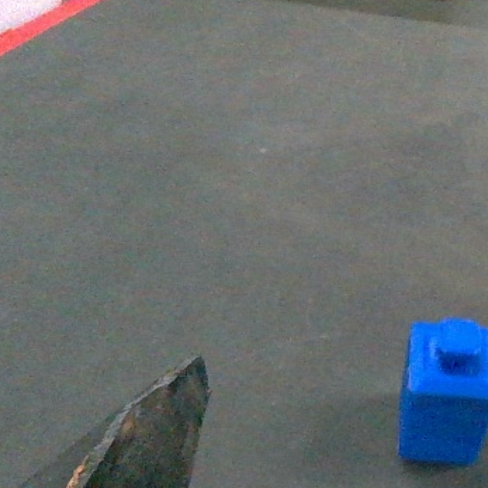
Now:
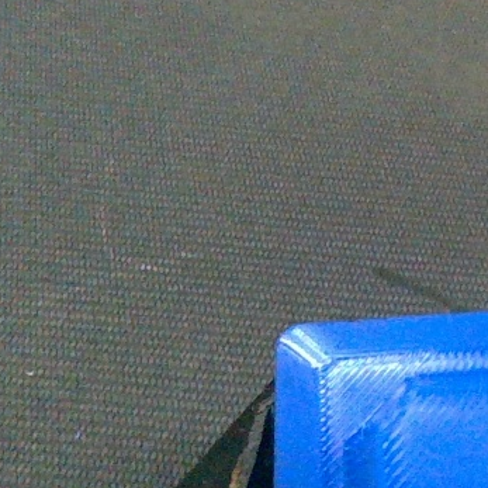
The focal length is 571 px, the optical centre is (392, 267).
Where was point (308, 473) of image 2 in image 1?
[425, 342]
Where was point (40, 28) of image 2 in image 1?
[302, 248]
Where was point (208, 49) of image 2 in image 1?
[368, 261]
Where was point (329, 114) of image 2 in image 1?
[415, 289]
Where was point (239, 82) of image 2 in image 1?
[380, 274]
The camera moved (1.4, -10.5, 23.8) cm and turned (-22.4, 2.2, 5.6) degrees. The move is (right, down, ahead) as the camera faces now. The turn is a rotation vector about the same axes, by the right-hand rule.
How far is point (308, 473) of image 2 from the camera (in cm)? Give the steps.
Same point in image 1: (425, 342)
Lens distortion: small
With the camera's turn undone = (425, 342) rotated by (22.4, -2.2, -5.6) degrees = (399, 113)
Disparity in y = 113 - 473 = -360 px
Pixels from centre = 113 - 267 = -154 px
Depth = (focal length · move down - pixels from centre · move ahead) / disparity = (571 · (-10.5) - (-154) · 23.8) / (-360) = (-5995.5 - (-3665.2)) / (-360) = -2330.3 / (-360) = 6.5 cm
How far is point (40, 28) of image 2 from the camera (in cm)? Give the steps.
Same point in image 1: (302, 248)
Lens distortion: small
With the camera's turn undone = (302, 248) rotated by (22.4, -2.2, -5.6) degrees = (256, 20)
Disparity in x = 256 - 40 = 216 px
Pixels from centre = 256 - 392 = -136 px
Depth = (focal length · move right - pixels from centre · move ahead) / disparity = (571 · 1.4 - (-136) · 23.8) / 216 = (799.4 - (-3236.8)) / 216 = 4036.2 / 216 = 18.7 cm
